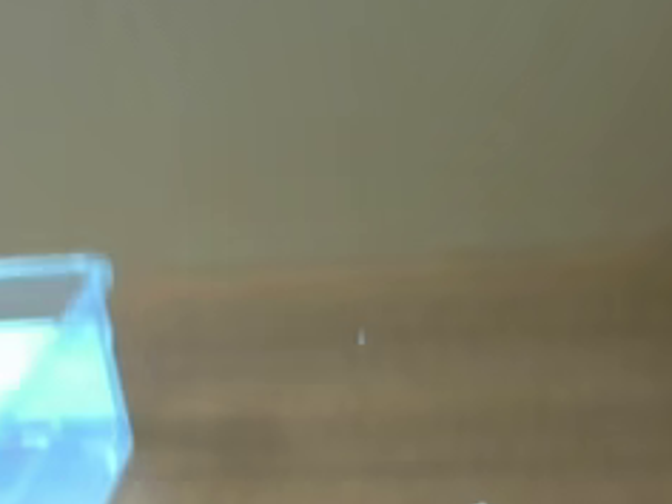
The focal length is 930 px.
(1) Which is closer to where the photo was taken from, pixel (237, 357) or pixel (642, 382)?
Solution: pixel (642, 382)
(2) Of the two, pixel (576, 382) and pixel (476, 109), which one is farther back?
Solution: pixel (476, 109)
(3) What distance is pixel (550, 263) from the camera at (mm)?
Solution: 607
